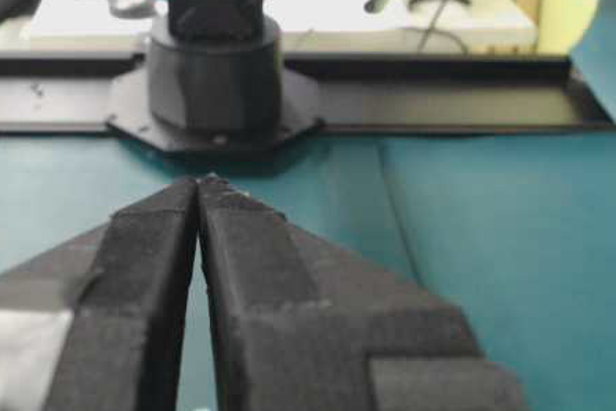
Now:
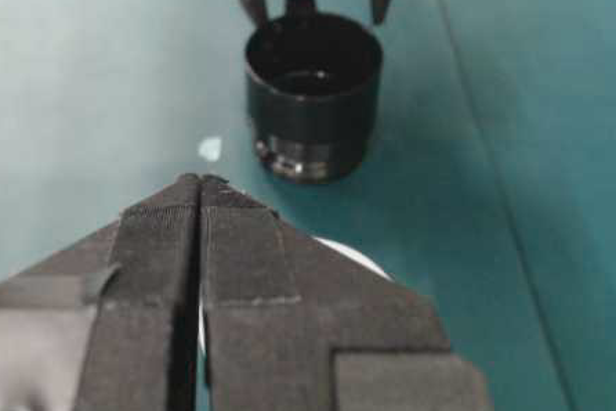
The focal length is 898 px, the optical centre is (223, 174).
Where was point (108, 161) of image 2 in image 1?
out of view
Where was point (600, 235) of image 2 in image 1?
out of view
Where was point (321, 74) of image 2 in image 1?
hidden
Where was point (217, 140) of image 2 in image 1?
[208, 409]
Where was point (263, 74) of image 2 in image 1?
hidden
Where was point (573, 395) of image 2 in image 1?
out of view
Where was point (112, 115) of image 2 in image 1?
hidden
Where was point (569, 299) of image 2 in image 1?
out of view
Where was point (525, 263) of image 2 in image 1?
out of view
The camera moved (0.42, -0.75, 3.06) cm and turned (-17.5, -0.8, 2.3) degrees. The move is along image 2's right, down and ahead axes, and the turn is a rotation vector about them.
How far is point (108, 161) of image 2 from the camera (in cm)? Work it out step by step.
Match in image 1: out of view, so can't triangulate
Depth: about 50.6 cm
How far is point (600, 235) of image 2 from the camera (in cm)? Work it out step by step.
Match in image 1: out of view, so can't triangulate
Depth: about 45.6 cm
